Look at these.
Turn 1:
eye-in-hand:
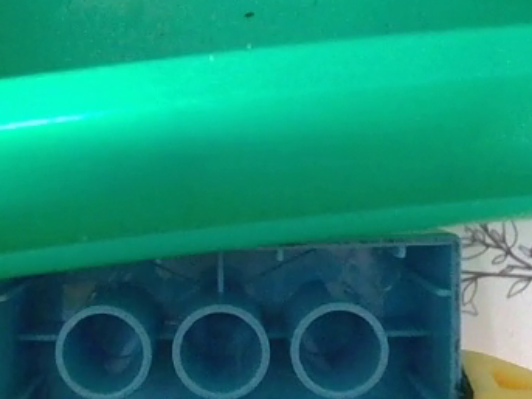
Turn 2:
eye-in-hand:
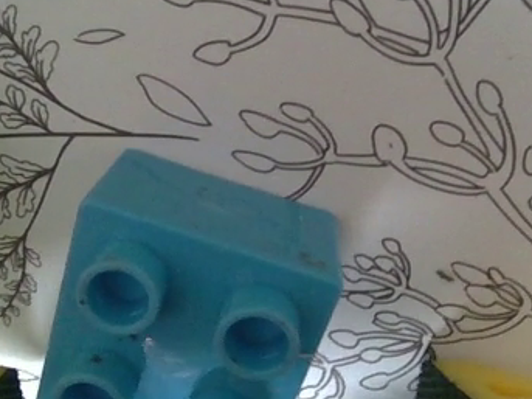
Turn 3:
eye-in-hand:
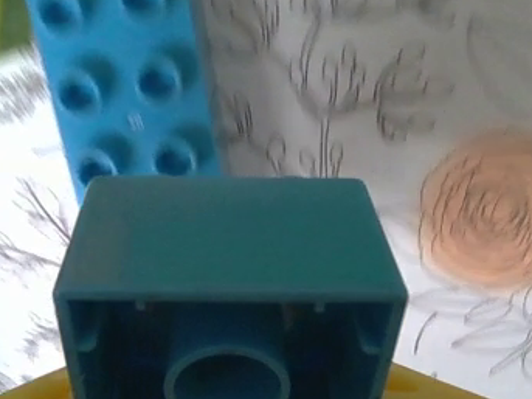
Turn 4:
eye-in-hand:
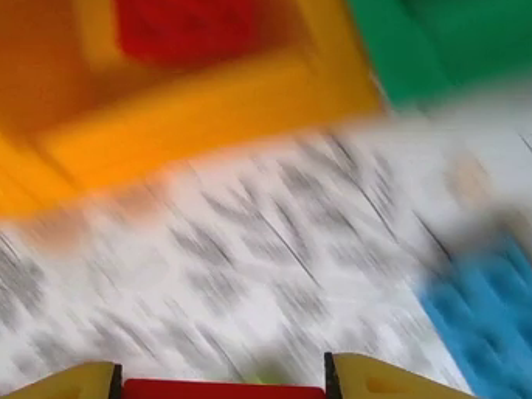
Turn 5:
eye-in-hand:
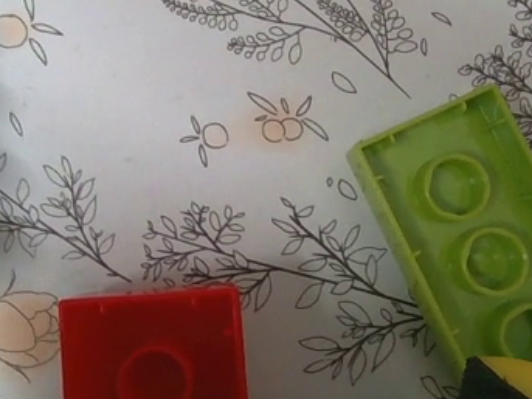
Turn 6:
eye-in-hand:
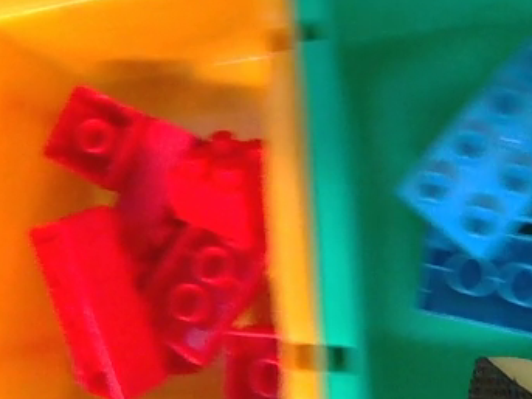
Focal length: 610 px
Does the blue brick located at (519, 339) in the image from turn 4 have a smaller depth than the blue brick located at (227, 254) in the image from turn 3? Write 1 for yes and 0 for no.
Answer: 0
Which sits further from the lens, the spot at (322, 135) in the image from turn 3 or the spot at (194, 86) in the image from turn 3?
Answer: spot at (322, 135) in the image from turn 3
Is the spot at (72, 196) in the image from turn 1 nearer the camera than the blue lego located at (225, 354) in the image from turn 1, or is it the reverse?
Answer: spot at (72, 196) in the image from turn 1
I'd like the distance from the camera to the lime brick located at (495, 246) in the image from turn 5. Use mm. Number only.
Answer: 124
